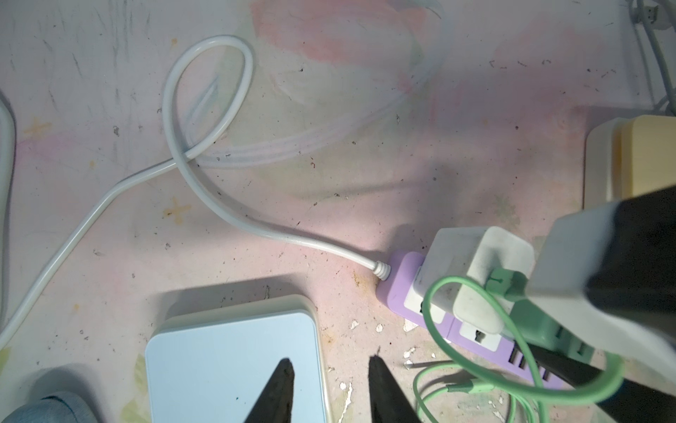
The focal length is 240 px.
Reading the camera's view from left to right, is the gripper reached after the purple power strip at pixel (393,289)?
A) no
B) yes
A
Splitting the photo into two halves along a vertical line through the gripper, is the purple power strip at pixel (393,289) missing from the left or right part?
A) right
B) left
B
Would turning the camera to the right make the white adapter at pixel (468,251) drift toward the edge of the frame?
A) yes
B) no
B
